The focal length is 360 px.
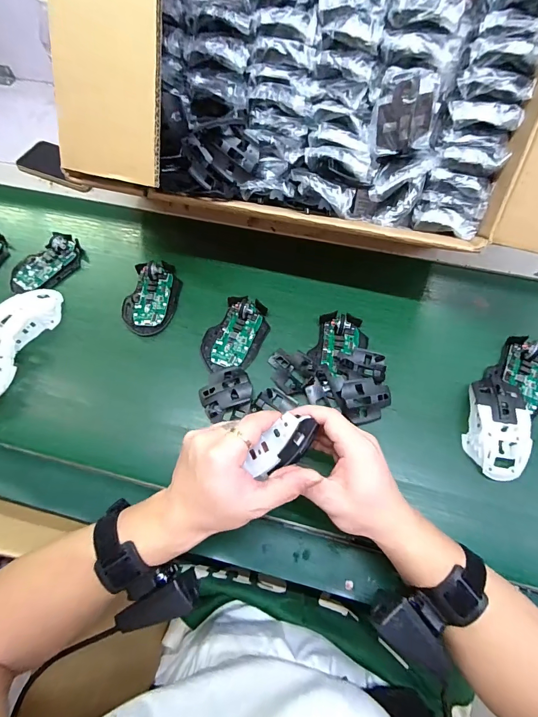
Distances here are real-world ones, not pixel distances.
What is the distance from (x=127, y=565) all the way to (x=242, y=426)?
0.14 meters

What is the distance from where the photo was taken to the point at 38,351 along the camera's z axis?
48.8 cm

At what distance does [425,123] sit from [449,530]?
432 millimetres

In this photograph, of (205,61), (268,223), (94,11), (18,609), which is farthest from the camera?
(268,223)

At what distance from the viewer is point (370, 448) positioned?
0.31 meters

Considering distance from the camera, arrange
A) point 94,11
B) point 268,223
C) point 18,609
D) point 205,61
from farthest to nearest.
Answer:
point 268,223 → point 205,61 → point 94,11 → point 18,609

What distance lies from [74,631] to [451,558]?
32.8 cm

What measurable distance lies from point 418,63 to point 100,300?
18.68 inches

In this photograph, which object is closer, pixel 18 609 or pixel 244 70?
pixel 18 609

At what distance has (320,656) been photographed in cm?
39.2

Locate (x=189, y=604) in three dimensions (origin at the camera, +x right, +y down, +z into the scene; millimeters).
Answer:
(-67, 207, 301)

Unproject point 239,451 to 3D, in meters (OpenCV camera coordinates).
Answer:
(-0.024, 0.076, 0.293)

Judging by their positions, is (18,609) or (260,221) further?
(260,221)

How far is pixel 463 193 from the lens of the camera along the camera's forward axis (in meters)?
0.40

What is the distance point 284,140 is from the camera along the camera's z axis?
0.41 meters

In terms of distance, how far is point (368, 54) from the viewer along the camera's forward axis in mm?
370

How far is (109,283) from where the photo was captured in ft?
1.74

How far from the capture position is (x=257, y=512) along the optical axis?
0.30 metres

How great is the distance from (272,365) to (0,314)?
1.204 ft

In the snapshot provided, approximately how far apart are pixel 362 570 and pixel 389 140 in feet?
1.49

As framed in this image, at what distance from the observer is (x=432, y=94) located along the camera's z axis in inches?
13.86

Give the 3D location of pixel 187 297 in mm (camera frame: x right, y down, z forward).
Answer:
(-116, -87, 513)

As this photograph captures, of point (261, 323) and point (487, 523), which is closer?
point (487, 523)
